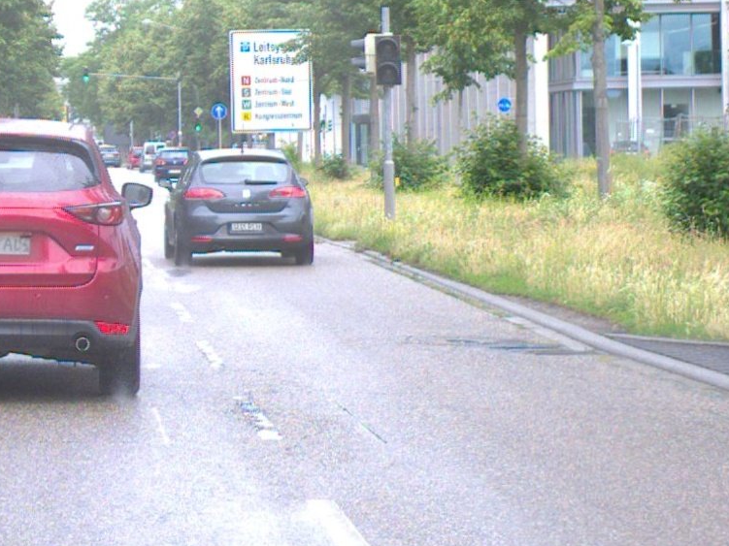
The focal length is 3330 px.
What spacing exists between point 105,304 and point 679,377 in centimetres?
532

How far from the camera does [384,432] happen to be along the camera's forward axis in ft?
59.1

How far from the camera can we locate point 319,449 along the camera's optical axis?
1681cm

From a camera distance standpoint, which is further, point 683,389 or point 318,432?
point 683,389

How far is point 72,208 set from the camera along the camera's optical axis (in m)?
18.4

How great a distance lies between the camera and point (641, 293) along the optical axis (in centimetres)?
2916

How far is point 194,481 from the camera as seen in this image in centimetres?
1513

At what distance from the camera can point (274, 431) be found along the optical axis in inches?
702

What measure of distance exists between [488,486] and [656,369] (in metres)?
8.66

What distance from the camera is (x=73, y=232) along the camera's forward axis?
1844 centimetres

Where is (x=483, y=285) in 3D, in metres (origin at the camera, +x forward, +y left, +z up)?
(35.56, -1.27, -0.13)

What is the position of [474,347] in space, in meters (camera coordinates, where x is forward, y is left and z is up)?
(26.06, -0.85, -0.58)

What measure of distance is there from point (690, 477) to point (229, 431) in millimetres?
3303

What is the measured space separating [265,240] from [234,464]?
24737mm

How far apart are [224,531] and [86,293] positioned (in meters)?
5.55

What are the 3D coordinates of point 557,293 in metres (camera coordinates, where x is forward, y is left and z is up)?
(32.17, -1.85, -0.20)

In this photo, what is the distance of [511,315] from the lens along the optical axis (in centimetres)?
3040

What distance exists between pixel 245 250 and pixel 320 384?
19093mm

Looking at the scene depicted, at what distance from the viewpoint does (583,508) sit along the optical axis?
1399 cm
